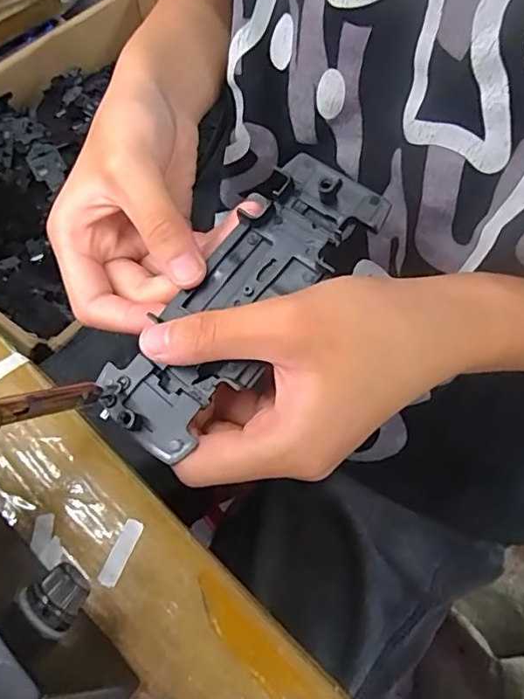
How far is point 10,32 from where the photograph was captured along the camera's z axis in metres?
0.855

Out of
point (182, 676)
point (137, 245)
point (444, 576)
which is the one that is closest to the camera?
point (182, 676)

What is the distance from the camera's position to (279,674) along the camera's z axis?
0.170 metres

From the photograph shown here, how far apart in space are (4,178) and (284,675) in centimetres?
81.9

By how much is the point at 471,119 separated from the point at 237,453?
0.150 metres

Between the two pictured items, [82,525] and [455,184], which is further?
[455,184]

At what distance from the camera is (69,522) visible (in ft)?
0.599

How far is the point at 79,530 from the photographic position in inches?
7.16

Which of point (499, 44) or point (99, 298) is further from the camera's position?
point (99, 298)

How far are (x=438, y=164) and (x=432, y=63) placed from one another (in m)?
0.040

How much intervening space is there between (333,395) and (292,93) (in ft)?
0.532

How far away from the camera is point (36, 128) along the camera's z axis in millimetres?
802

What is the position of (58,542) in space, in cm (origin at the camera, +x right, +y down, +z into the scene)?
(-6.6, 6.2, 18.0)

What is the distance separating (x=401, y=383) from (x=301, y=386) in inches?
1.35

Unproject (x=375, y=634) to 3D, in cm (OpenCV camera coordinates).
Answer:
(6.9, 17.4, 35.7)

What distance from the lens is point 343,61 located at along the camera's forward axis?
230 mm

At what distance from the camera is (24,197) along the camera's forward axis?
0.792 metres

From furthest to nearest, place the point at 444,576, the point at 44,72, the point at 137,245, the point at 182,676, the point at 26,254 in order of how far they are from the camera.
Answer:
the point at 44,72
the point at 26,254
the point at 444,576
the point at 137,245
the point at 182,676

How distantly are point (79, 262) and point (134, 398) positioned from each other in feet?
0.212

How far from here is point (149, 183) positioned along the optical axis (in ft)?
0.683

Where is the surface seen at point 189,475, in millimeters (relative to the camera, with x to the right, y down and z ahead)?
(-25, 43, 193)

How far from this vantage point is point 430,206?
0.784 ft

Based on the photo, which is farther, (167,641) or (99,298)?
(99,298)
